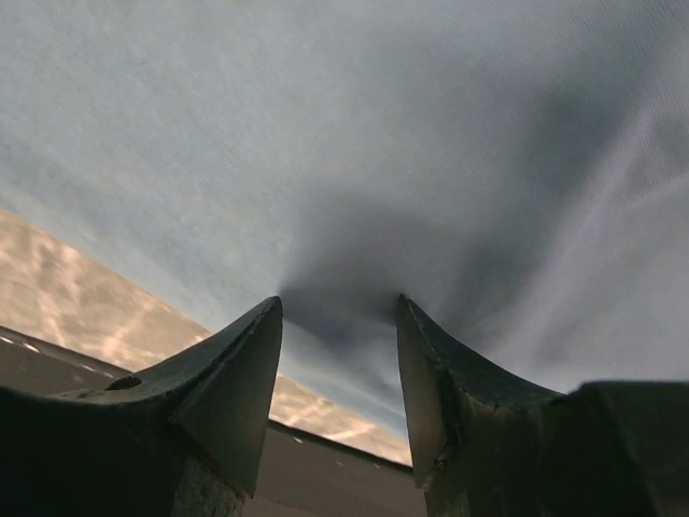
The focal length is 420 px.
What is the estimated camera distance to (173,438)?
6.3 cm

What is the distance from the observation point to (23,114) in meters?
0.126

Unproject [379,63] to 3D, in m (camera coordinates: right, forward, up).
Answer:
(0.007, 0.105, 0.049)

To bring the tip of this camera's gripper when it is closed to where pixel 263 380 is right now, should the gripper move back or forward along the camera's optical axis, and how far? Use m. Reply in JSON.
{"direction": "back", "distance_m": 0.030}

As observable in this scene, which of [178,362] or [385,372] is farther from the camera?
[385,372]

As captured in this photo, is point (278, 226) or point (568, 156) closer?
point (568, 156)

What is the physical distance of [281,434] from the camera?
8.12 inches

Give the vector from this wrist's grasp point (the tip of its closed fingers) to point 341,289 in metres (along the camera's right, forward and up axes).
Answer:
(0.001, 0.000, 0.007)

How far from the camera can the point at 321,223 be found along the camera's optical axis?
13.5 centimetres

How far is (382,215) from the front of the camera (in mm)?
130

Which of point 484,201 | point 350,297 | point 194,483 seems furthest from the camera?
point 350,297

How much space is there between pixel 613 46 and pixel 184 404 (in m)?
0.117

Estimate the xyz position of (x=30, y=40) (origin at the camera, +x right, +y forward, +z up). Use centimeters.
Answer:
(-8.7, 11.3, 5.8)

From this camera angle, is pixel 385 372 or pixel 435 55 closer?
pixel 435 55

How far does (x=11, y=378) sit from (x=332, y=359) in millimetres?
165

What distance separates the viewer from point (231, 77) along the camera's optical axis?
11.2 cm

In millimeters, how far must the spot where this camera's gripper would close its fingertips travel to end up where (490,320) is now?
54

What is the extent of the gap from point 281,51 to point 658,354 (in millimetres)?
160

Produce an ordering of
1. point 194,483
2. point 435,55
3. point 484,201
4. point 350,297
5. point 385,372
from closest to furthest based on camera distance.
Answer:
1. point 194,483
2. point 435,55
3. point 484,201
4. point 350,297
5. point 385,372

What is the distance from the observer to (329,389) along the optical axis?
183 mm

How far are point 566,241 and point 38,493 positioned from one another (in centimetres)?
13.2

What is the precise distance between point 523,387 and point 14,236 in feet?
0.586

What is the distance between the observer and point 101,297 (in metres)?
0.169

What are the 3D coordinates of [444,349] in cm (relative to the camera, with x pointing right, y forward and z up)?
(2.1, 9.6, -2.1)

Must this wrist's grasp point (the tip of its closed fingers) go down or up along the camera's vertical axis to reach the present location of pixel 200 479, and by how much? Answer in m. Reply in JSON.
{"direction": "down", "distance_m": 0.021}

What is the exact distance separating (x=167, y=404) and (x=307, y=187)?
0.080 metres

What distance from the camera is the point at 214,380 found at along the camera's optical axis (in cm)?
8.0
